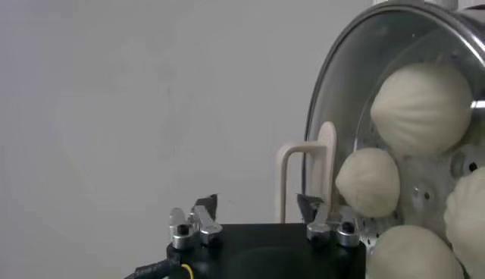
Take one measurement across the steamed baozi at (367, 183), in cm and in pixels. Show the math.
Physical span ~ 7.4 cm
Edges: (367, 148), (367, 216)
Apparent span = 216 - 148 = 68 px
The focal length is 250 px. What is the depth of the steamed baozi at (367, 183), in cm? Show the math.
Distance from the camera = focal length * physical span / apparent span = 250 * 7.4 / 68 = 27.2 cm
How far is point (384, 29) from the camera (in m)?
0.218
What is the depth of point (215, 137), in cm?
52.1
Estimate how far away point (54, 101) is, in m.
0.517
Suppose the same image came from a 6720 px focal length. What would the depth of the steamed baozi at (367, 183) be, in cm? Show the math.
Distance from the camera = focal length * physical span / apparent span = 6720 * 7.4 / 68 = 731.3 cm
